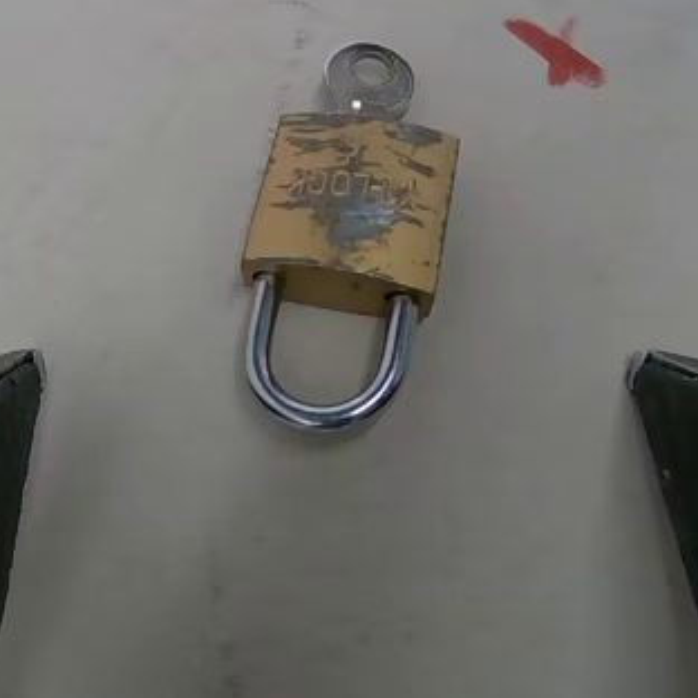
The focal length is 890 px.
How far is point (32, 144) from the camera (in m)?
0.120
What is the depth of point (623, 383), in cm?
10.3
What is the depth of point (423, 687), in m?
0.089
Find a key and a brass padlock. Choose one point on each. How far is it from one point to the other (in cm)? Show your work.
Key: at (370, 77), depth ≈ 12.2 cm
Brass padlock: at (352, 215), depth ≈ 10.3 cm
Gap in the image plane ≈ 2.2 cm
Depth gap = 12.2 − 10.3 = 1.9 cm
Distance = √(gap in the image plane² + depth gap²) = √(2.2² + 1.9²) = 2.9 cm
